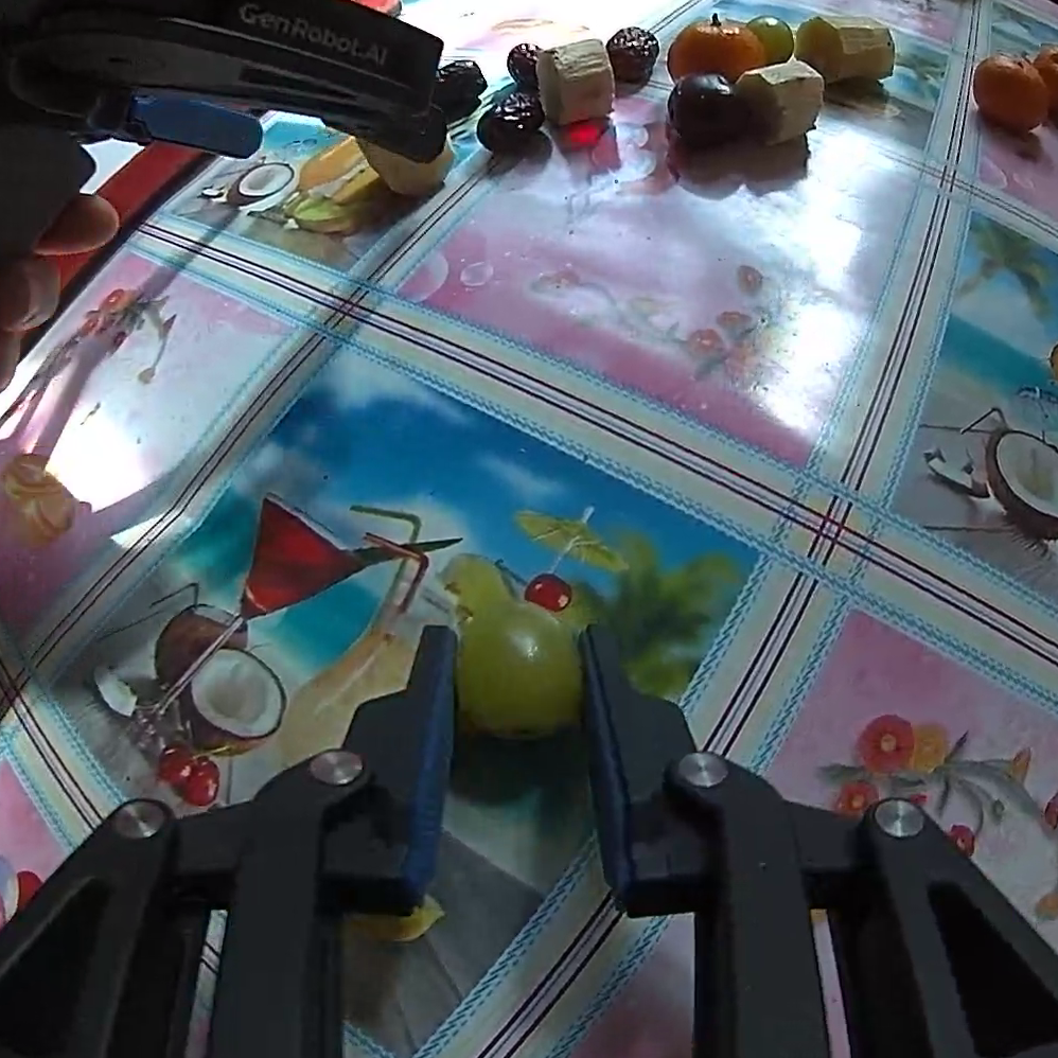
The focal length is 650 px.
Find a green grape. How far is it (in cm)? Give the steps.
Location: (517, 658)
Edges: (519, 601), (519, 737)
Size in pixels = 737 - 601 = 136 px
Actual size ≈ 2.4 cm
Distance = focal length * actual size / size in pixels = 650 * 2.4 / 136 = 11.5 cm
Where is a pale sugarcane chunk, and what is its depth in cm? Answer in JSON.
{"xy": [782, 94], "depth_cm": 17.0}
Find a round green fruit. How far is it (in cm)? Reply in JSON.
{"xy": [776, 36], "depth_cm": 20.3}
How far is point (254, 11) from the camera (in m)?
0.090
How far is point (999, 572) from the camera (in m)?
0.117
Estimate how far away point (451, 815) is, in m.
0.116
